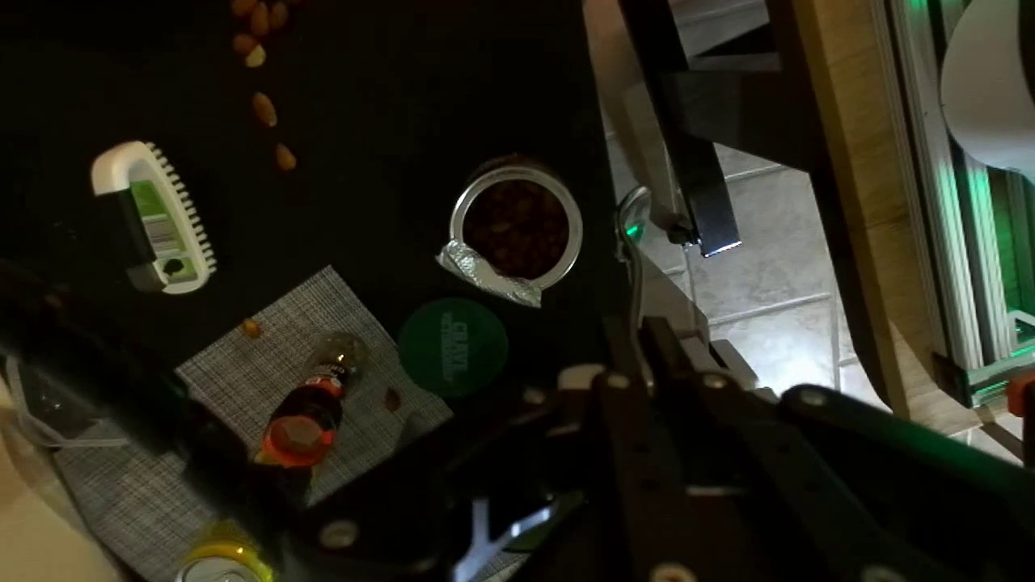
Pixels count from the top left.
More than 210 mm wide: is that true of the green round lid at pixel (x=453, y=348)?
no
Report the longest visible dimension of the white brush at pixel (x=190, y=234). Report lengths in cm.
close to 10.7 cm
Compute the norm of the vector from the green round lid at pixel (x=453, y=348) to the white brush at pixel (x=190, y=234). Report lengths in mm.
Straight line: 205 mm.
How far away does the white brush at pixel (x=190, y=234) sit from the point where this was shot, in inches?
Close to 16.4 in.
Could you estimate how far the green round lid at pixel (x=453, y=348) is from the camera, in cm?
Depth: 47.0 cm.
